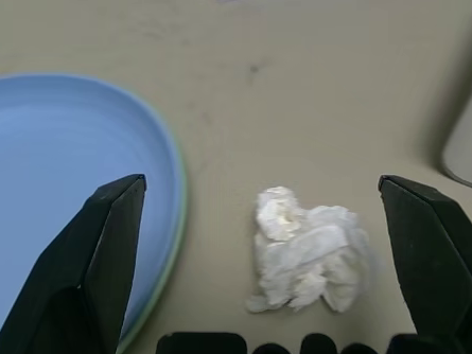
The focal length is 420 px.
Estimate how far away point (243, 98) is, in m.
0.245
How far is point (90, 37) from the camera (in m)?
0.304
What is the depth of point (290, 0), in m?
0.305
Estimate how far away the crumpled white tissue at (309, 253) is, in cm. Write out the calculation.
Actual size ≈ 4.5 cm
Edge pixels: (253, 248), (369, 259)
Size in pixels = √((369 - 253)² + (259 - 248)²) = 117 px
Depth = focal length · actual size / size in pixels = 420 · 4.5 / 117 = 16.2 cm
